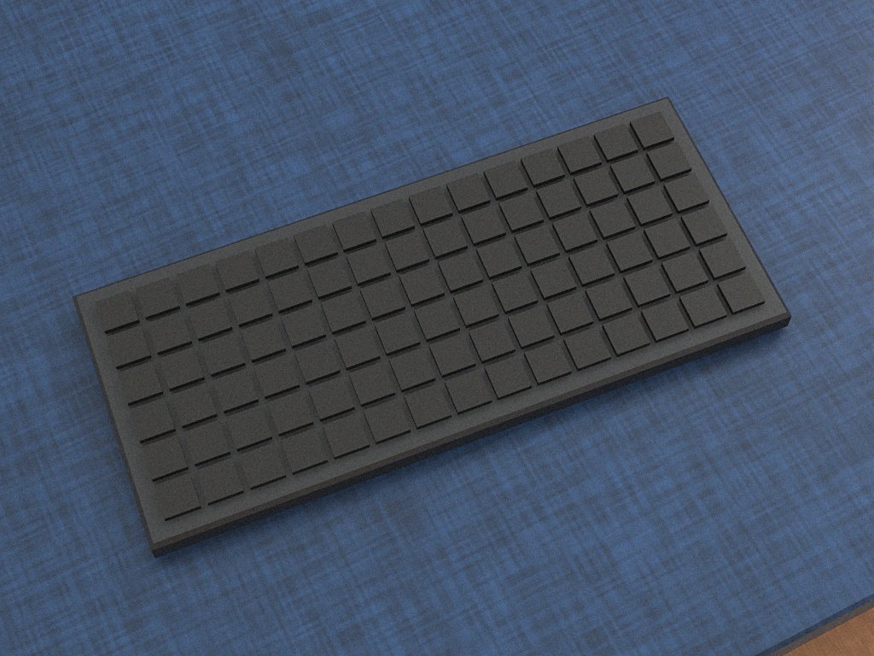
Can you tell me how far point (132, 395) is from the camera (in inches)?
25.07

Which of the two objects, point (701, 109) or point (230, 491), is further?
point (701, 109)

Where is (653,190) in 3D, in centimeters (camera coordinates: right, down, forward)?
(10.1, -6.5, 68.1)

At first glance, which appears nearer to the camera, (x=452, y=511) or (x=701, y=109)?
(x=452, y=511)

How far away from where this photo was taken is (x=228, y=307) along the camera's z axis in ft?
2.16

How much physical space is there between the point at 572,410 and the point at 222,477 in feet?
0.52

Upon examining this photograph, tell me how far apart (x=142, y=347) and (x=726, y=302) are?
0.863ft

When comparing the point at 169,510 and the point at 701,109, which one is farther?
the point at 701,109

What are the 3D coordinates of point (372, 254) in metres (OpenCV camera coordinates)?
(-0.030, -0.034, 0.667)

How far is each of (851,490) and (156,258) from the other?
0.33m

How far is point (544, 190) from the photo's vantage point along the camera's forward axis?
68.1 centimetres

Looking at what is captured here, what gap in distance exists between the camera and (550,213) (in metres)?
0.68

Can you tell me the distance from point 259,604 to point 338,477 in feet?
0.20

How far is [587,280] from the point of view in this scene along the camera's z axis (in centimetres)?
66.0

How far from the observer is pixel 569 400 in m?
0.64

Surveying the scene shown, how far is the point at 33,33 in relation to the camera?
748mm

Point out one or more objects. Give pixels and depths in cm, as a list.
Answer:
- keyboard (419, 321): 65.1 cm

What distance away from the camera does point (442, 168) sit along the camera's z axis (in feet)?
2.32
